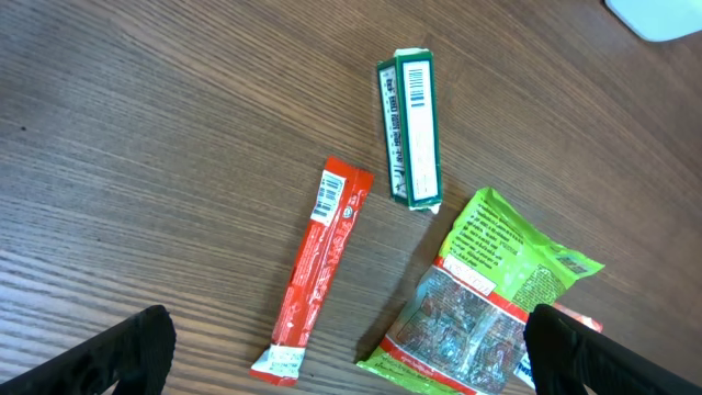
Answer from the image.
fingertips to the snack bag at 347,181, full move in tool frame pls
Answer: 0.3 centimeters left, 2.2 centimeters down, 14.6 centimeters forward.
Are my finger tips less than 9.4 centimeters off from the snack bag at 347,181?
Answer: Nope.
